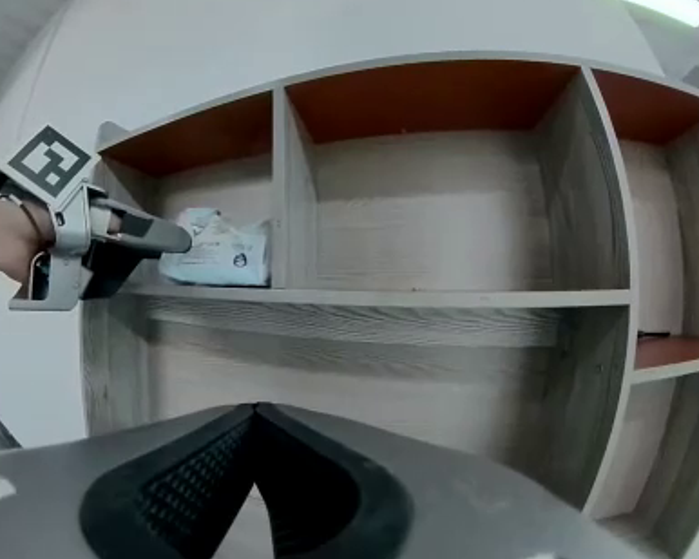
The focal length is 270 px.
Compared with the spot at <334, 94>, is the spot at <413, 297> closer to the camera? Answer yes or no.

Yes

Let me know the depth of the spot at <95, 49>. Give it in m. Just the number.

0.462

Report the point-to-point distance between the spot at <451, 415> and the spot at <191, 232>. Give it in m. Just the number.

0.384

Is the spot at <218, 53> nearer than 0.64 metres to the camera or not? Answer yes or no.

Yes

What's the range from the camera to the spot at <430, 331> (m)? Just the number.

0.338

